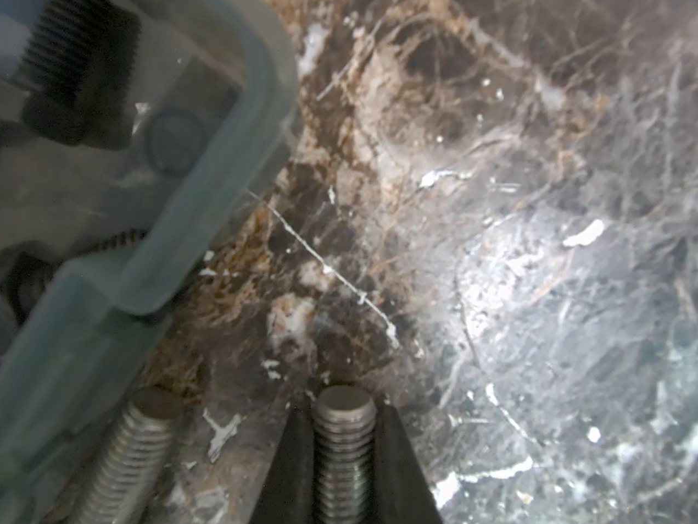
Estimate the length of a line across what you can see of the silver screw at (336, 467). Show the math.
Real span ~ 1.1 cm
Endpoints: (316, 467), (372, 467)
Span in the image = 372 - 316 = 56 px
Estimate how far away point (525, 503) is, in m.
0.100
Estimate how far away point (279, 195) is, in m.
0.093
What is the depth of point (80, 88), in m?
0.084
